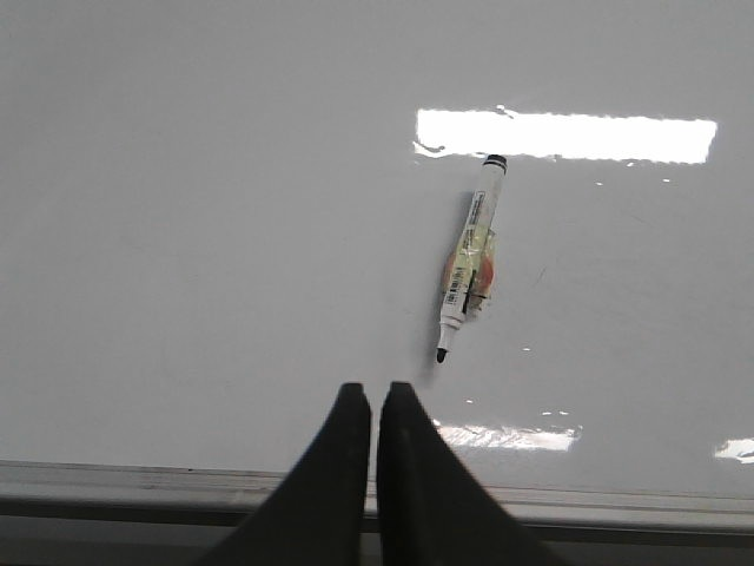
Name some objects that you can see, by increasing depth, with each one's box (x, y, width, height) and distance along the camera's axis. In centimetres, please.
1. small orange-brown object: [442, 233, 53, 77]; 35.1 cm
2. white marker pen: [437, 154, 70, 209]; 35.2 cm

